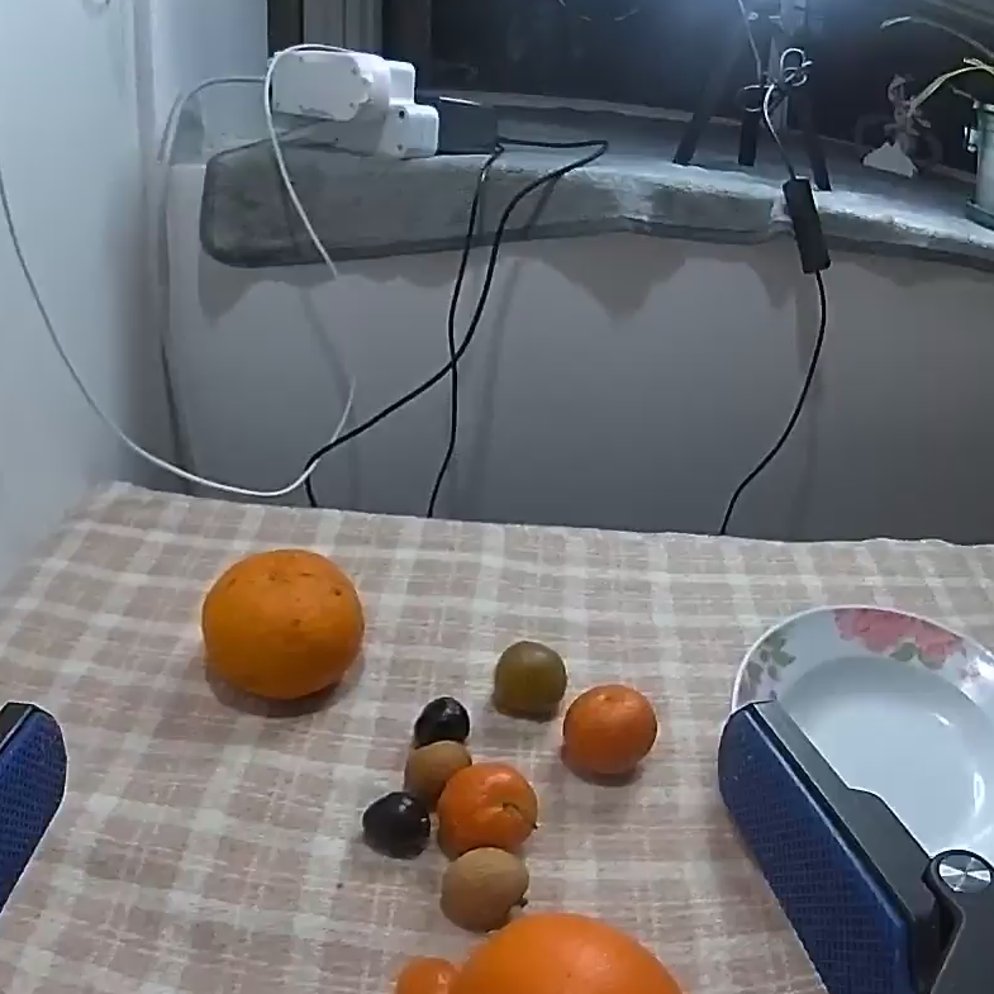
Q1. To grasp the large orange @ [279, 622], what opening width is needed?
(1) 0.029 m
(2) 0.071 m
(3) 0.046 m
A1. 2

Q2. Tell me how far it is between the green fruit @ [532, 679] and the large orange @ [279, 622].
(1) 0.185 m
(2) 0.304 m
(3) 0.113 m
A2. 3

